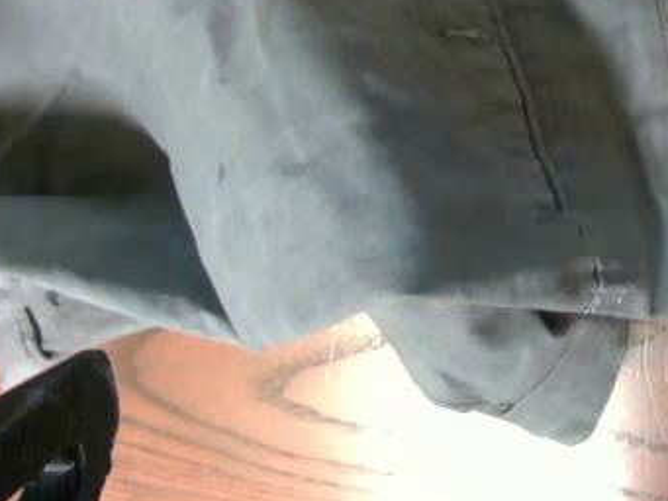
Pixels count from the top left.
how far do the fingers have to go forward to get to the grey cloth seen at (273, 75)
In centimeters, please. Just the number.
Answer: 10
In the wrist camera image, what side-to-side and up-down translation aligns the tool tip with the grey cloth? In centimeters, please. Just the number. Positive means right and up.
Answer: (-4, +2)
